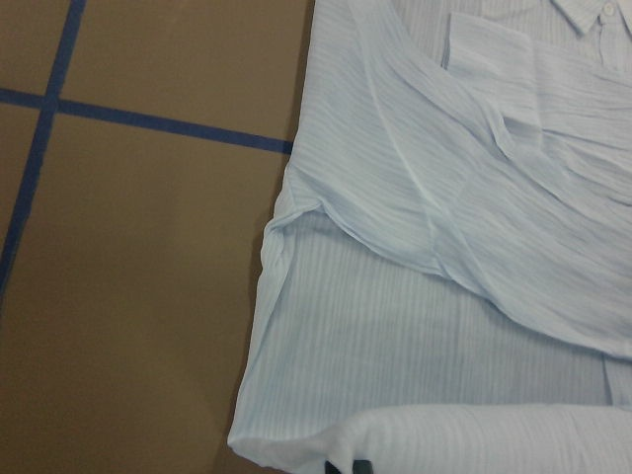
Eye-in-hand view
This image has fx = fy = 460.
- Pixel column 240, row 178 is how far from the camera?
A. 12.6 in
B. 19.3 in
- A. 12.6 in
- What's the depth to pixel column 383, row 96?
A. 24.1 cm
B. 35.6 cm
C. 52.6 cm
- B. 35.6 cm
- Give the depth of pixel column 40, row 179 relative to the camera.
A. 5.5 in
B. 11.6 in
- B. 11.6 in
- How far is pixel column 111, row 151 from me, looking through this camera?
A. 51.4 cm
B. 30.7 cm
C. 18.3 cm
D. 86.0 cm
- B. 30.7 cm
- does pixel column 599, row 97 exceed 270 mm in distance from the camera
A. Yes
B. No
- A. Yes
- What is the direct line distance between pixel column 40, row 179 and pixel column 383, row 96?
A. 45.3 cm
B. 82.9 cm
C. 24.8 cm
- C. 24.8 cm
